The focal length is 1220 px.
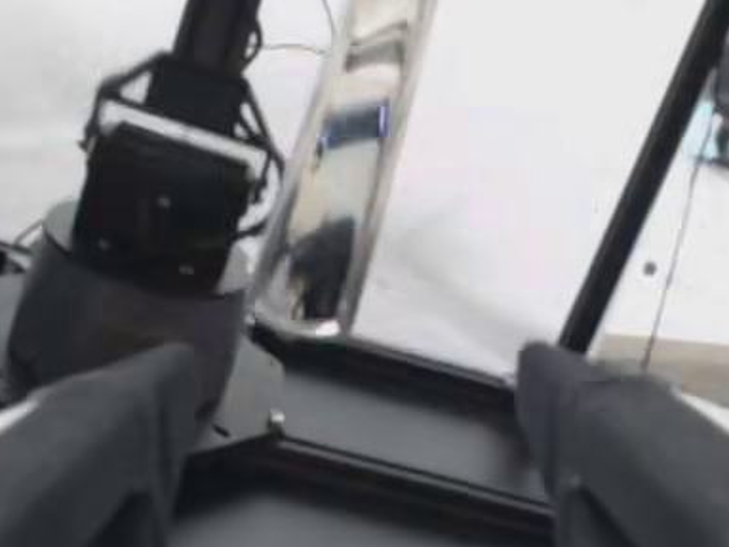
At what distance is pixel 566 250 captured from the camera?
3.000ft

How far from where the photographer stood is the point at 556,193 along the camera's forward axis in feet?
2.954

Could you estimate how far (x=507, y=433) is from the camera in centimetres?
83.4

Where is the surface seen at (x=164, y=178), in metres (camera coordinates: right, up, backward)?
(-0.099, 0.047, -0.609)

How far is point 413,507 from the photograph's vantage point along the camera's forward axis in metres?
0.704

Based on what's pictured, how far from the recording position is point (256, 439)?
67.8cm

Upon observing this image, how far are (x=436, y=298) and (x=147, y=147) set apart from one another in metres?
0.380

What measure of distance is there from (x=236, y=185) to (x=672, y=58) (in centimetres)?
38.9

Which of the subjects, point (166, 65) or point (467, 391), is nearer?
point (166, 65)

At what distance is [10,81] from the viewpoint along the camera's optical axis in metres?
0.883

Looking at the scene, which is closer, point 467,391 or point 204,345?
point 204,345

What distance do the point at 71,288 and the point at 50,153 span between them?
1.009ft

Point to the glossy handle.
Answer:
(356, 130)

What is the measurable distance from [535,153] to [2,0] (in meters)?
0.392

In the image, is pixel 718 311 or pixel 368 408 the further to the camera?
pixel 718 311

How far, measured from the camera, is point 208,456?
655 millimetres

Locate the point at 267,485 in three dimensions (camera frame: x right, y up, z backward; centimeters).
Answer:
(-5.4, -11.8, -67.7)

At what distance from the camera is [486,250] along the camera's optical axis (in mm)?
920
